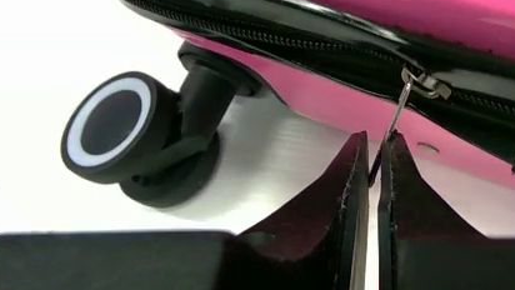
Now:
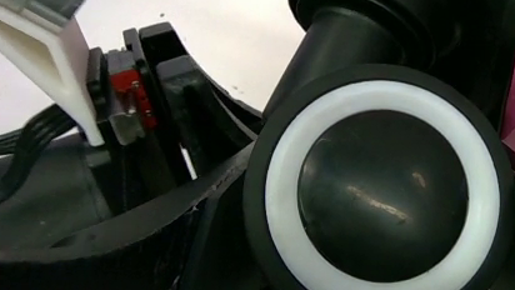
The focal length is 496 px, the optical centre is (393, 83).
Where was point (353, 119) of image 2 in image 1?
moved
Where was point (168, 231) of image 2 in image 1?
on the gripper
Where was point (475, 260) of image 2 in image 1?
moved
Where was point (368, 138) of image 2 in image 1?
moved
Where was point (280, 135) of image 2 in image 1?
moved
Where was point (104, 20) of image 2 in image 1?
out of view
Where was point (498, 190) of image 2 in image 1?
moved
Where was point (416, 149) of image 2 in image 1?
moved
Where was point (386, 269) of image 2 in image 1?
moved
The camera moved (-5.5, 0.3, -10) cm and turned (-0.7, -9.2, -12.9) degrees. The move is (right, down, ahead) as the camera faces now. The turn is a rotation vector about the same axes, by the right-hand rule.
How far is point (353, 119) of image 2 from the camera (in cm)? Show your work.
In image 1: it moved, so can't triangulate
Depth by eye ≈ 10.5 cm
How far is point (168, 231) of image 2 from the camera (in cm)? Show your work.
In image 1: it moves with the camera, so can't triangulate
Depth by eye ≈ 7.9 cm
